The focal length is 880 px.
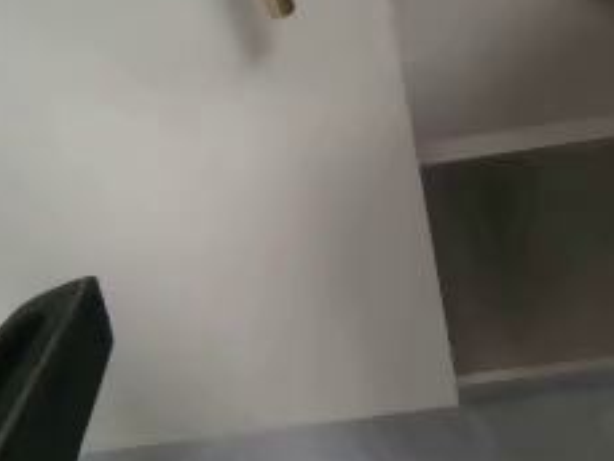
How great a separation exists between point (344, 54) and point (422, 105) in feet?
0.403

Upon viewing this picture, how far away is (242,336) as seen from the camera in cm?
53.5

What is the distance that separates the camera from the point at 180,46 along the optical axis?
35.3cm

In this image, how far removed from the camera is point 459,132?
45.6cm

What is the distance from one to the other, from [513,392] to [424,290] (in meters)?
0.306

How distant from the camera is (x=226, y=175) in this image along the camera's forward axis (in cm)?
41.5

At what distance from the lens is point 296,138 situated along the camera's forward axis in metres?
0.396

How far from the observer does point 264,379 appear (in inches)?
22.96

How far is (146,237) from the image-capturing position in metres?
0.451

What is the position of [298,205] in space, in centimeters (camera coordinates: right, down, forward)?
(-0.3, -1.2, 43.3)

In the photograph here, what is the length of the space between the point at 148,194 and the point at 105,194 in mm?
20

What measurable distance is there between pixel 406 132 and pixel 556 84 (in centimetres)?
12.5

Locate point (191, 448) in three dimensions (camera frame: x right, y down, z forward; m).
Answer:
(-0.104, 0.198, 0.790)

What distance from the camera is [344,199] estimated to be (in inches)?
16.90

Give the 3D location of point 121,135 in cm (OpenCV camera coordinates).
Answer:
(-7.9, -4.0, 39.3)

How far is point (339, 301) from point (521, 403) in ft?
1.056

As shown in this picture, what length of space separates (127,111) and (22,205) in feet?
0.281

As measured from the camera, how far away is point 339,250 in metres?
0.465
